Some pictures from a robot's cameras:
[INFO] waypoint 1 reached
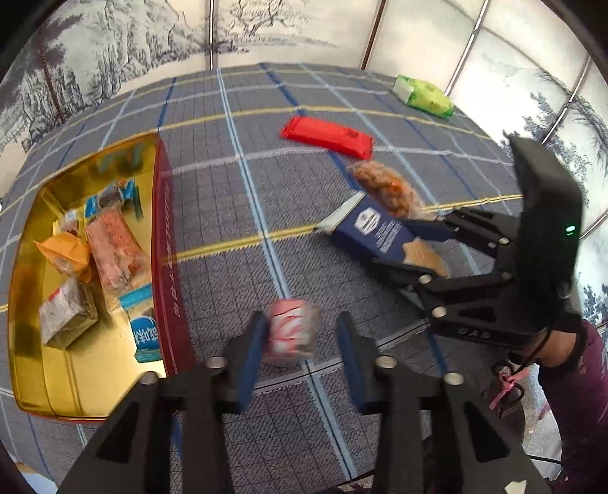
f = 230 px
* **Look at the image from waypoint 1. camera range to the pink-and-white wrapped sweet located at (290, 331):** 11.0 cm
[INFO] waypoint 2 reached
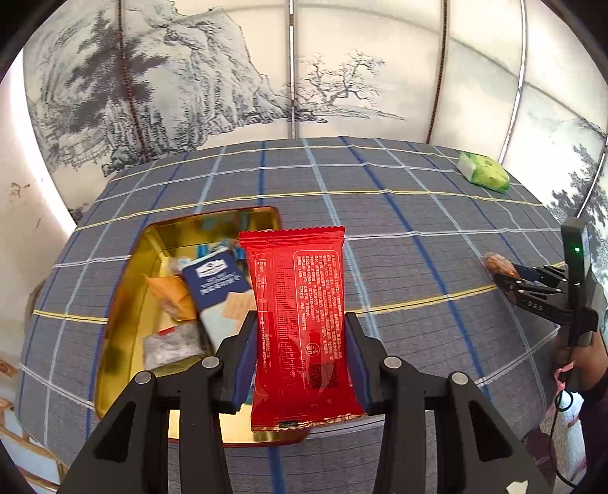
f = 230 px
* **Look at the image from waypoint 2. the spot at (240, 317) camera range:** 18.2 cm
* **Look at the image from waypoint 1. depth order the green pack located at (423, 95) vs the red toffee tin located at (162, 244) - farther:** The green pack
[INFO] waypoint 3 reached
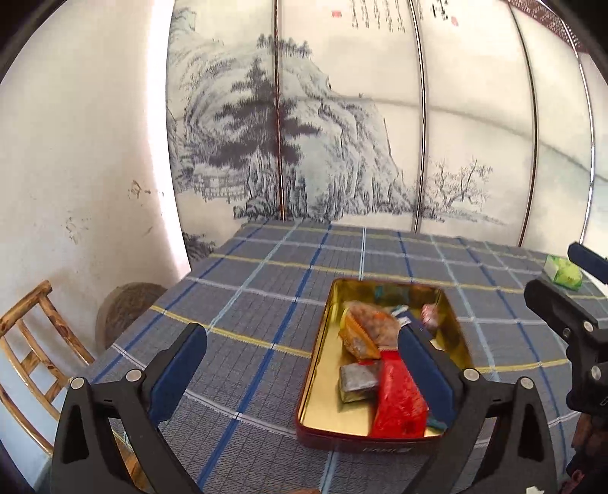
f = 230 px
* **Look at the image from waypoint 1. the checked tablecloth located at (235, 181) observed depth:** 21.4 cm
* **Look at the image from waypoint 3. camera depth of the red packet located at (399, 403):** 17.7 cm
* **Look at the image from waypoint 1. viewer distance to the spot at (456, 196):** 26.4 cm
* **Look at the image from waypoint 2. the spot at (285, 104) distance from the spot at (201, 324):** 66.5 cm
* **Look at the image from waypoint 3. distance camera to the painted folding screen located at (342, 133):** 68.0 cm
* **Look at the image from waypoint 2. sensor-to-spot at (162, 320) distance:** 21.6 cm
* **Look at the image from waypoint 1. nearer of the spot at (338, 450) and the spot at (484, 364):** The spot at (338, 450)
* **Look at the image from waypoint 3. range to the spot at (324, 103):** 64.0 cm
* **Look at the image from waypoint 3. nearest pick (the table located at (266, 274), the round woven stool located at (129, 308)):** The table
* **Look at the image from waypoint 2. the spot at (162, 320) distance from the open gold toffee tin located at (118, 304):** 5.4 cm
